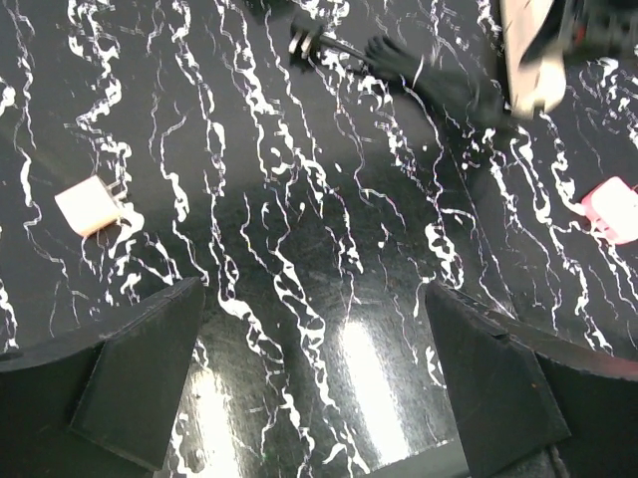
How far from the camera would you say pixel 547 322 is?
1.298 feet

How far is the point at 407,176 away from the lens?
0.425 m

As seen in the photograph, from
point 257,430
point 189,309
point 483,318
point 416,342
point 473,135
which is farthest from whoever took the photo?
point 473,135

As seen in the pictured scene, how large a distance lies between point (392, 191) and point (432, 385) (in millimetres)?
200

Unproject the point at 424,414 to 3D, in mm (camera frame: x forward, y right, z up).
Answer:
(362, 97, -161)

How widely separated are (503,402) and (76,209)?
38.4cm

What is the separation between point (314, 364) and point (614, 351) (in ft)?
1.012

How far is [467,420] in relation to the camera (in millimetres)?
112

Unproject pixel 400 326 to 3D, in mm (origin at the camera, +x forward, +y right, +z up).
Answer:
(381, 78, -82)

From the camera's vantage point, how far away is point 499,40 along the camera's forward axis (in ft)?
1.602

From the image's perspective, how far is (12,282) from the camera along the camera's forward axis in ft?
1.181

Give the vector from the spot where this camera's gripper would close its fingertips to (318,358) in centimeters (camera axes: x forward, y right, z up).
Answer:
(21.7, 0.0, -9.1)

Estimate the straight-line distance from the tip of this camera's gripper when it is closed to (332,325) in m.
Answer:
0.235

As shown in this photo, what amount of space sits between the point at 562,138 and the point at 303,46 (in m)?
0.324

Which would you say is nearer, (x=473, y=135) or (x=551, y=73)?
(x=551, y=73)

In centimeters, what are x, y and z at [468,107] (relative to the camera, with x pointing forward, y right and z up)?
(45.7, 17.5, 16.1)

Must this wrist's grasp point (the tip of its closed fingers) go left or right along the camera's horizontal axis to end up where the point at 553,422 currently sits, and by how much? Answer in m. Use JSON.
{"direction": "right", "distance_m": 0.045}

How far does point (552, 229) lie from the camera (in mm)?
424

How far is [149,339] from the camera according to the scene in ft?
0.334

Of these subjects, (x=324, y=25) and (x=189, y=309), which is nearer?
(x=189, y=309)

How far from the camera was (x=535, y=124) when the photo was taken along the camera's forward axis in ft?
1.503

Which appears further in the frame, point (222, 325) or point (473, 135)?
point (473, 135)

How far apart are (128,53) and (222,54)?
4.16 inches

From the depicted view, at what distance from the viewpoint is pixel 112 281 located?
0.368 metres

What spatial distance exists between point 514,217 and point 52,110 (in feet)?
1.680

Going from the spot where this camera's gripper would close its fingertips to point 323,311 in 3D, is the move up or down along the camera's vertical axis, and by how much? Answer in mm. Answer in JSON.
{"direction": "down", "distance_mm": 47}

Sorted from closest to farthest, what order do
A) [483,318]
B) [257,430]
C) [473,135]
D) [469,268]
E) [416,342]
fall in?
1. [483,318]
2. [257,430]
3. [416,342]
4. [469,268]
5. [473,135]
